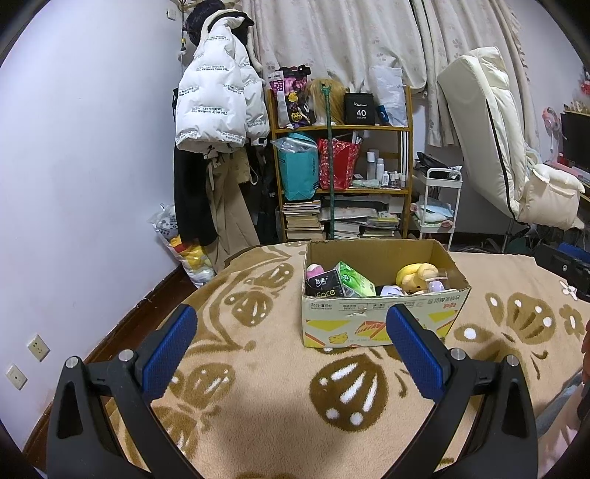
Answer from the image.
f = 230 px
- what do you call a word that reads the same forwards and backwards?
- It's called a palindrome.
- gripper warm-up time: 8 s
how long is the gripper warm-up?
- The gripper warm-up is 8 s.
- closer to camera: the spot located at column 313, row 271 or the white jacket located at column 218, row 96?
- the spot located at column 313, row 271
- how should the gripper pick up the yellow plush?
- Close gently around its soft body and lift straight up so it clears the sides of the box.
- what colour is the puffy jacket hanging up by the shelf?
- It's white with small dark markings.
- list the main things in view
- A cardboard box of small items, a patterned tan blanket, hanging coats, a shelf, curtains, a chair, a small white cart and the gripper jaws.
